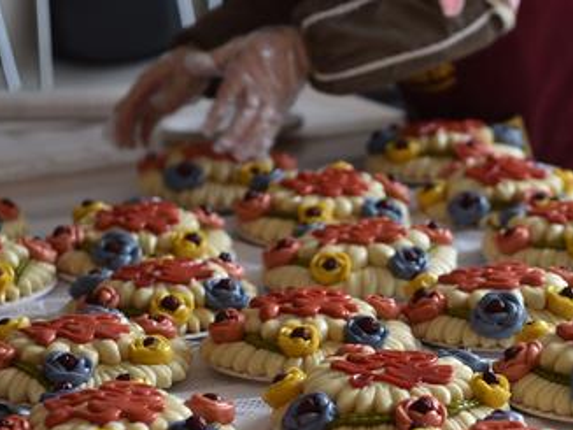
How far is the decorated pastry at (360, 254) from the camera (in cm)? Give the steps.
Opposite edges: (262, 253), (457, 265)
Real size ≈ 24.8 cm
Size in the image = √((457 − 262)² + (265 − 253)²) = 195 px
Focal length ≈ 1660 px
Distance from the camera = focal length × real size / size in the image = 1660 × 24.8 / 195 = 211.1 cm
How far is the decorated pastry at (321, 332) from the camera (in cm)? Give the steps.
Opposite edges: (201, 353), (399, 308)
Real size ≈ 22.6 cm
Size in the image = √((399 − 201)² + (353 − 308)²) = 203 px
Distance from the camera = focal length × real size / size in the image = 1660 × 22.6 / 203 = 184.8 cm
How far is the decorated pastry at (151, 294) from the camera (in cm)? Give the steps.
Opposite edges: (70, 293), (255, 293)
Real size ≈ 22.4 cm
Size in the image = 255 − 70 = 185 px
Distance from the camera = focal length × real size / size in the image = 1660 × 22.4 / 185 = 201.0 cm
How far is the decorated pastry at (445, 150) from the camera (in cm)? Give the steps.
Opposite edges: (366, 157), (528, 144)
Real size ≈ 26.1 cm
Size in the image = √((528 − 366)² + (157 − 144)²) = 163 px
Distance from the camera = focal length × real size / size in the image = 1660 × 26.1 / 163 = 265.8 cm
